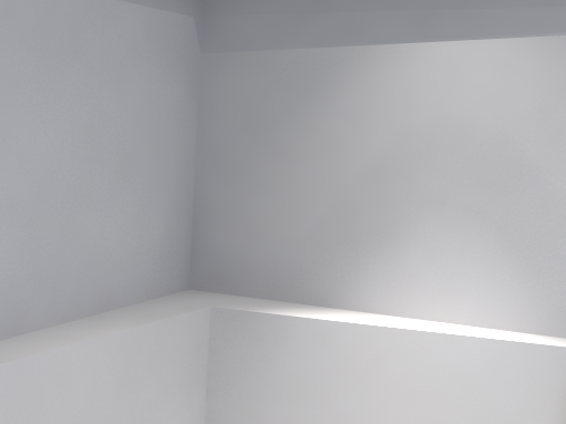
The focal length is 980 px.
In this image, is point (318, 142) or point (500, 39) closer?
point (500, 39)

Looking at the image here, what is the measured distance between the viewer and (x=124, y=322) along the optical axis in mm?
3055

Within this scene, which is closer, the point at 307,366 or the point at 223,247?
the point at 307,366

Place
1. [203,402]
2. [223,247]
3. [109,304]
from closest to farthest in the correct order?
[109,304] < [203,402] < [223,247]

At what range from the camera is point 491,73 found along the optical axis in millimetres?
3328

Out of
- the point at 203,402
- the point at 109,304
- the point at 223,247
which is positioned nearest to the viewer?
the point at 109,304

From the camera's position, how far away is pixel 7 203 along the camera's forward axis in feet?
8.75

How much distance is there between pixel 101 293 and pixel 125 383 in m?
0.35

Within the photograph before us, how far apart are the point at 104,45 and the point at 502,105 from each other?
1.31 meters

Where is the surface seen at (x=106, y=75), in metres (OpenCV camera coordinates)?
(-0.56, -0.43, 3.10)

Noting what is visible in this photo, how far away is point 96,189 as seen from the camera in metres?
3.10

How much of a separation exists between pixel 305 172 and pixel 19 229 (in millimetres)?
1201

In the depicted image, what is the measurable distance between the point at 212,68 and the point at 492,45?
1021 millimetres

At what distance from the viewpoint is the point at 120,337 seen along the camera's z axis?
115 inches

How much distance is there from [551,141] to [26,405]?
1.86 metres

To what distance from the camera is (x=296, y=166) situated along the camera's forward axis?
11.8 ft

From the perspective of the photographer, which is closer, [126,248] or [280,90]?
[126,248]

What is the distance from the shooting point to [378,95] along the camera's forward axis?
11.4 ft

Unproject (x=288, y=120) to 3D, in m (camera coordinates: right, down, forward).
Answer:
(0.02, -0.33, 3.59)

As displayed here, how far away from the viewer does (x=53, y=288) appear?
291 cm

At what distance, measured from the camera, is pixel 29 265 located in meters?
2.79

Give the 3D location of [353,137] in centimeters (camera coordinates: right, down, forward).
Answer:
(25, -26, 351)

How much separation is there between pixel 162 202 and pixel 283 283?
542 millimetres
